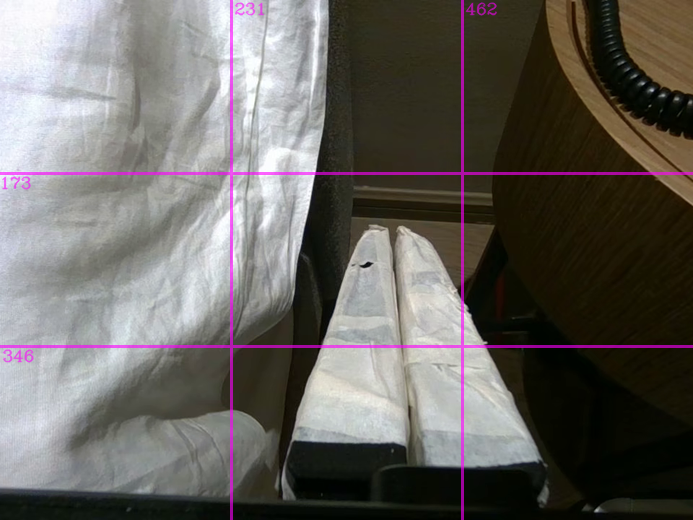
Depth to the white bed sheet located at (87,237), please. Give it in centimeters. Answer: It's 16.8 cm away.
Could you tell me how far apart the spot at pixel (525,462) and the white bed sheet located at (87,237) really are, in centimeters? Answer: 16.0 cm
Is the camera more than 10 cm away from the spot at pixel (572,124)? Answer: Yes.
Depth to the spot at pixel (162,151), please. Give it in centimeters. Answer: Looks like 20.3 cm.
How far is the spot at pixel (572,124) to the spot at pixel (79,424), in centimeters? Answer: About 27.4 cm.
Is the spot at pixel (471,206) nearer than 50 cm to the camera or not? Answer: No.
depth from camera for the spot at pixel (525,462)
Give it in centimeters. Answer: It's 6.9 cm away.
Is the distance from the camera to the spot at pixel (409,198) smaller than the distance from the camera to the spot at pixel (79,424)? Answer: No.
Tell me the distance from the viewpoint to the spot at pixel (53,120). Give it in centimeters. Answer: The depth is 16.4 cm.
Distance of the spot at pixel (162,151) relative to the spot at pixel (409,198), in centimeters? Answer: About 85.8 cm apart.
